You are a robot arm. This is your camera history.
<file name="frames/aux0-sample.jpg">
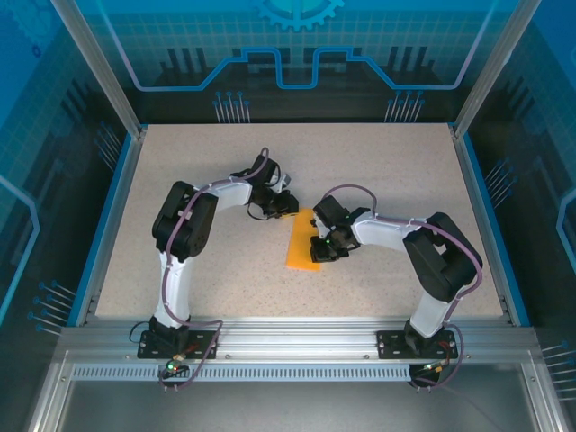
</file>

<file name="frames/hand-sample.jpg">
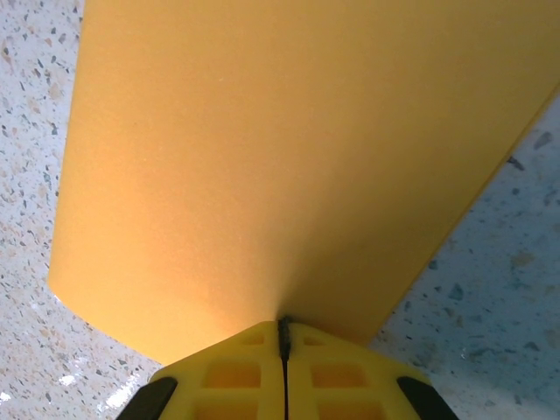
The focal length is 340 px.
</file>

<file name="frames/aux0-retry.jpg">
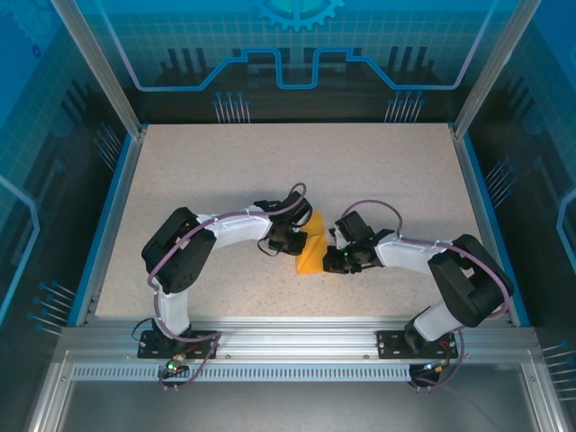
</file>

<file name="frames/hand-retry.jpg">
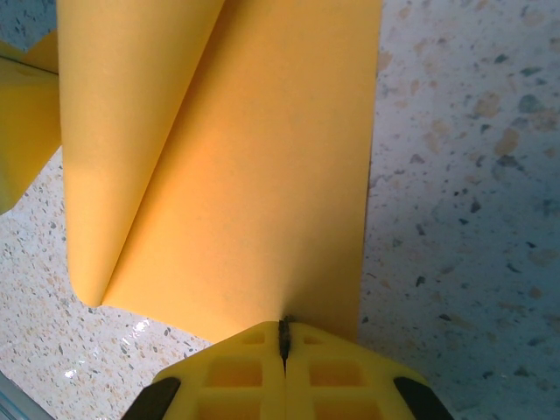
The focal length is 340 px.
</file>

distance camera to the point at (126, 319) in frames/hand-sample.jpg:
5 inches
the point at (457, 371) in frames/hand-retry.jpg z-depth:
3 inches
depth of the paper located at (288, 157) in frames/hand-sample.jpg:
3 inches
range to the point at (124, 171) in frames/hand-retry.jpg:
3 inches
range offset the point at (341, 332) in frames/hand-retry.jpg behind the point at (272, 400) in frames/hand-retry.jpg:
1 inch
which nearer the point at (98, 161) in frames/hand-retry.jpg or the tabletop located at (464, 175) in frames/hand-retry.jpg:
the tabletop located at (464, 175) in frames/hand-retry.jpg
